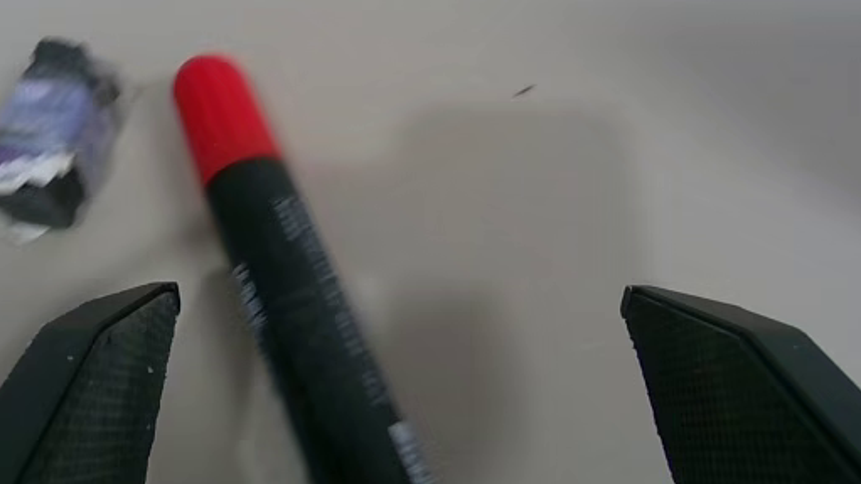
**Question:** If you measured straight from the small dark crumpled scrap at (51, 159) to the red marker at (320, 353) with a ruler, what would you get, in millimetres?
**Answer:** 60 mm

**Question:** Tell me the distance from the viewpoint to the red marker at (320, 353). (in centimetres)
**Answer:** 10.4 cm

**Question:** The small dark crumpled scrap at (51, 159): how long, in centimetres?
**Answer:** 3.7 cm

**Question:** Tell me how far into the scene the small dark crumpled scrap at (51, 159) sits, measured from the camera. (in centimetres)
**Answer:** 11.7 cm

